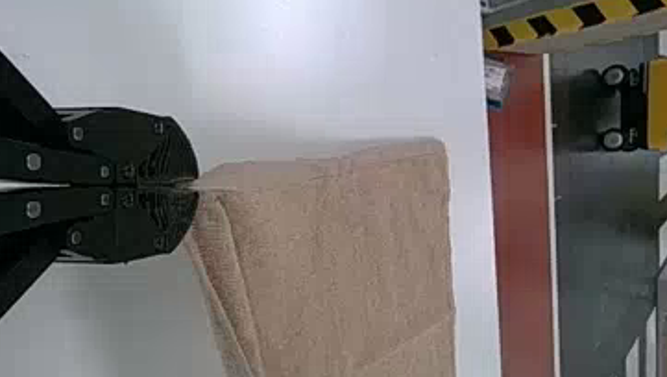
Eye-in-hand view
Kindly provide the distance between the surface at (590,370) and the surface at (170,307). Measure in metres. Roughly 4.236 metres in a straight line.
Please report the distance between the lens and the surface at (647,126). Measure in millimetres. Looks like 3202 millimetres.
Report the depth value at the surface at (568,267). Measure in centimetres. It's about 306.1 centimetres away.
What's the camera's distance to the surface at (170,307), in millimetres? 274 millimetres from the camera.
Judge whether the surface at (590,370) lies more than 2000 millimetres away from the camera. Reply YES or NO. YES
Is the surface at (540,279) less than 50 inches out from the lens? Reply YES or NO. NO
